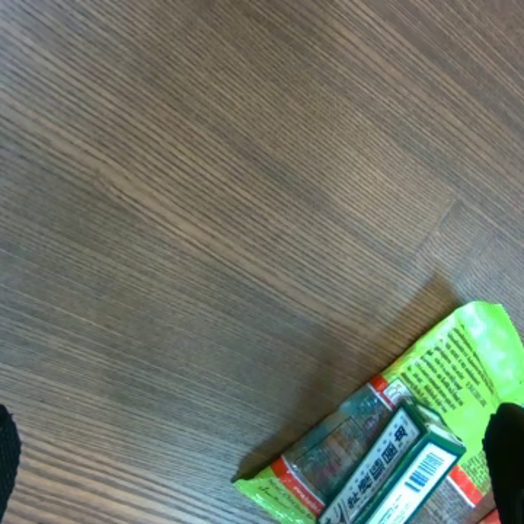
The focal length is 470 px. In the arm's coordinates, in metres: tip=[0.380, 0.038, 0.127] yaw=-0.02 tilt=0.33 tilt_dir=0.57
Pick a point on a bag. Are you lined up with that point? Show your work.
Bag: at (465, 366)
Where the gripper would land: (172, 255)
Offset right in the image: about 0.160 m
Offset up in the image: about -0.071 m
Image right, in the arm's axes = (cos(yaw), sin(yaw)) = (cos(-0.02), sin(-0.02)) = (1.000, -0.020)
Image up, in the arm's axes = (-sin(yaw), cos(yaw)) = (0.020, 1.000)
Move = offset right * image right + offset up * image up = 0.160 * (1.000, -0.020) + (-0.071) * (0.020, 1.000) = (0.159, -0.074) m
Target = tip + move = (0.380, 0.038) + (0.159, -0.074) = (0.539, -0.036) m
Length of the move = sqrt(0.159^2 + (-0.074)^2) = 0.175 m
Lined up (within 0.02 m)? 0.175 >= 0.02, so no
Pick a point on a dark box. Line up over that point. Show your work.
Dark box: at (406, 459)
Where the gripper would land: (172, 255)
Offset right in the image: about 0.105 m
Offset up in the image: about -0.097 m
Image right, in the arm's axes = (cos(yaw), sin(yaw)) = (cos(-0.02), sin(-0.02)) = (1.000, -0.020)
Image up, in the arm's axes = (-sin(yaw), cos(yaw)) = (0.020, 1.000)
Move = offset right * image right + offset up * image up = 0.105 * (1.000, -0.020) + (-0.097) * (0.020, 1.000) = (0.103, -0.099) m
Target = tip + move = (0.380, 0.038) + (0.103, -0.099) = (0.483, -0.061) m
Length of the move = sqrt(0.103^2 + (-0.099)^2) = 0.143 m
Lined up to begin with (within 0.02 m)? 0.143 >= 0.02, so no
